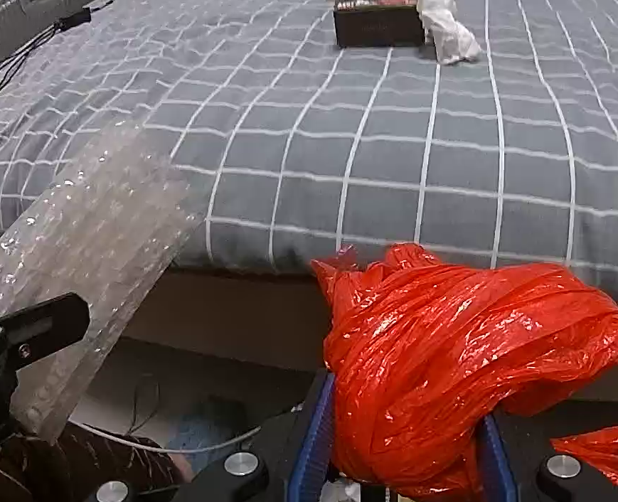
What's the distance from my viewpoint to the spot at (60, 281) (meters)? Around 0.154 m.
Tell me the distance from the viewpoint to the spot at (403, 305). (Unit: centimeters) Around 11.6 cm.
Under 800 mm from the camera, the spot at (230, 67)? Yes.
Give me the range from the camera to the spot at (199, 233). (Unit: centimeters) Around 30.9 cm.
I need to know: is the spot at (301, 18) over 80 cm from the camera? No.
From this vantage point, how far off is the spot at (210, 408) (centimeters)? Around 68.3 cm.
